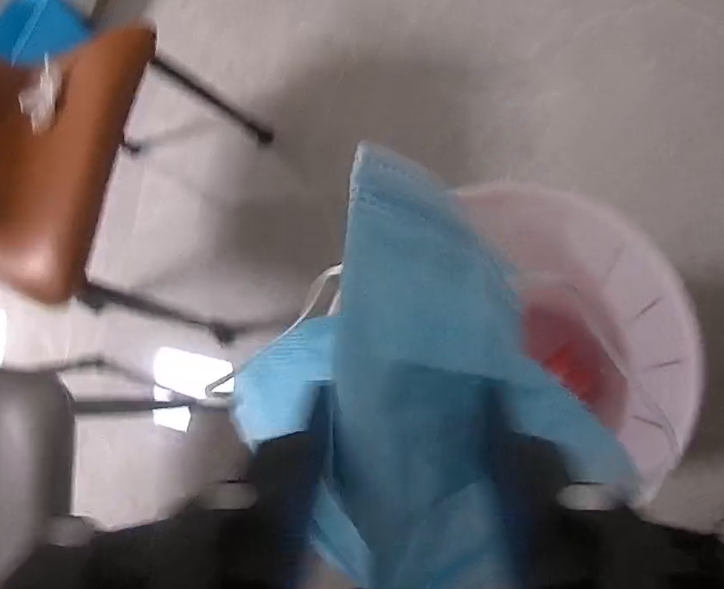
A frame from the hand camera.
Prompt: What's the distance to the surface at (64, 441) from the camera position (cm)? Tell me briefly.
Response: Close to 65.3 centimeters.

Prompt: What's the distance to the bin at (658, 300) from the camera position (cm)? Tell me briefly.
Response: Close to 31.4 centimeters.

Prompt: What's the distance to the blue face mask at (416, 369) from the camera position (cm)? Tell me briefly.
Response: Close to 11.3 centimeters.

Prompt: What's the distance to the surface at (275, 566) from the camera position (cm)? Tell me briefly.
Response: Close to 7.0 centimeters.

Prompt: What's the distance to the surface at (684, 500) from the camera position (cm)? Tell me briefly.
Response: Close to 68.0 centimeters.

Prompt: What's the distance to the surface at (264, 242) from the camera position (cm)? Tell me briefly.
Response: Close to 105.3 centimeters.

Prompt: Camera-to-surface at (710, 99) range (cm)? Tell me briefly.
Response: The camera is 75.8 centimeters from the surface at (710, 99).

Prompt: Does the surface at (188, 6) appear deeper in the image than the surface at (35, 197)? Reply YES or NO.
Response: YES.

